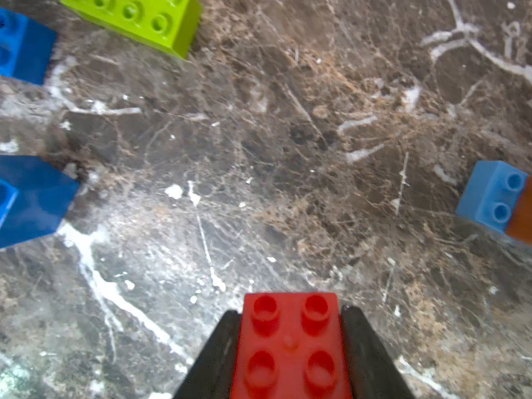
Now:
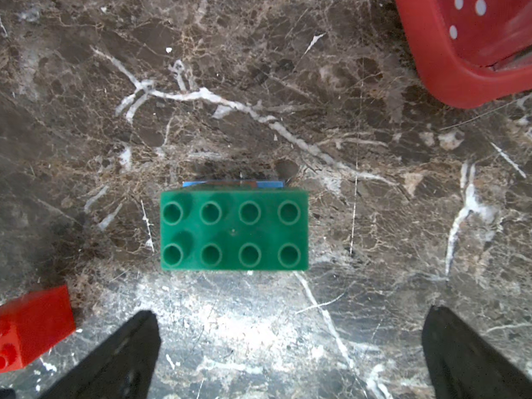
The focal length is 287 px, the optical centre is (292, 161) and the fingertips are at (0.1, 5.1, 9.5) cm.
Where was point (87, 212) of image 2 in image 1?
[339, 134]
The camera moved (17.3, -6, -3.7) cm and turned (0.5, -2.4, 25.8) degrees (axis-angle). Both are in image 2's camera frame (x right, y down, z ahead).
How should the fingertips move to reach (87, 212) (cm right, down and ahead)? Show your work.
Match in image 1: (339, 134)
Lens distortion: small
With the camera's turn undone = (339, 134) rotated by (-0.5, 2.4, -25.8) degrees = (335, 116)
Parallax in x = 335 - 87 = 248 px
Pixels from centre = 335 - 292 = 43 px
Depth = (focal length * move right - pixels from centre * move ahead) / parallax = (287 * 17.3 - 43 * (-3.7)) / 248 = (4965.1 - (-159.1)) / 248 = 5124.2 / 248 = 20.7 cm
Right of the camera ~ -14.9 cm
Down from the camera ~ 3.5 cm
Offset = (right, down, depth) - fingertips = (-14.9, 3.5, 20.7) - (0.1, 5.1, 9.5) = (-15.0, -1.6, 11.2) cm
Would closing now pinch that exact spot? no
